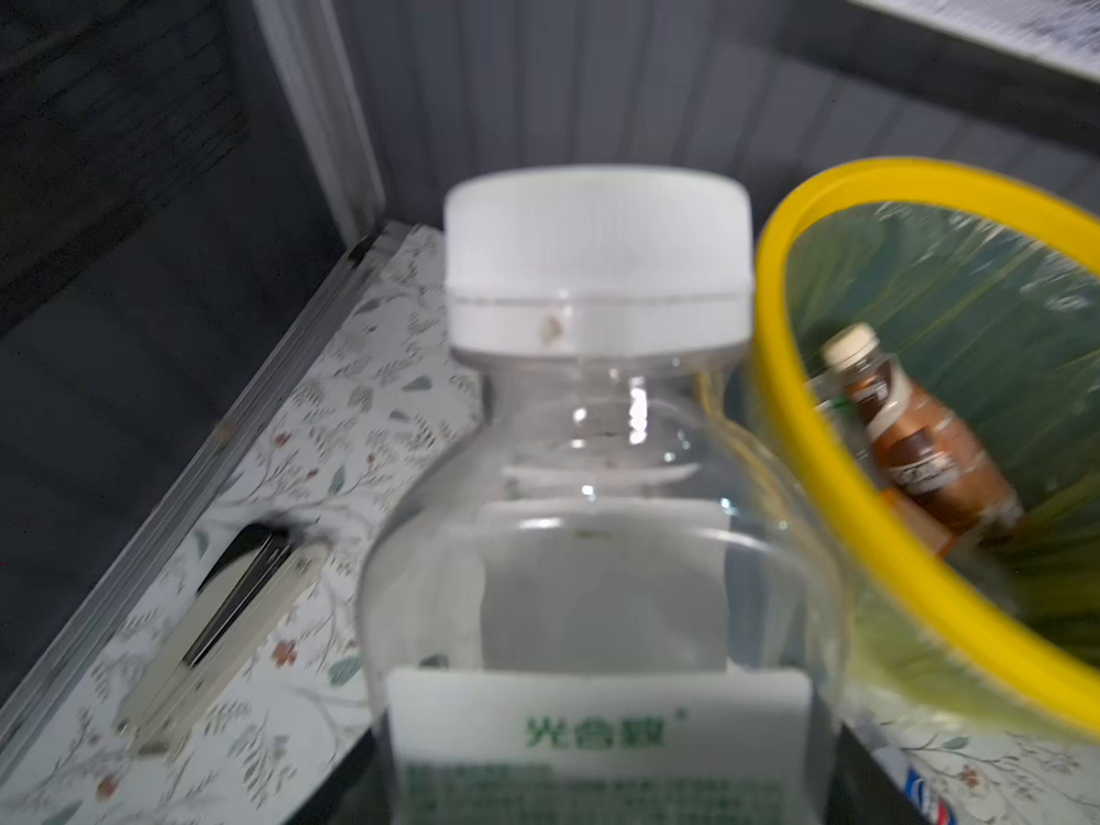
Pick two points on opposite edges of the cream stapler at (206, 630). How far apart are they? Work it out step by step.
True size ~ 5.5 cm
Edge pixels: (185, 613), (244, 662)
Size in the image = sqrt((244 - 185)**2 + (662 - 613)**2) = 77 px
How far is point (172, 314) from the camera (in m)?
0.410
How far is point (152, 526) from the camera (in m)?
0.435
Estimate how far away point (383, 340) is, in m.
0.518
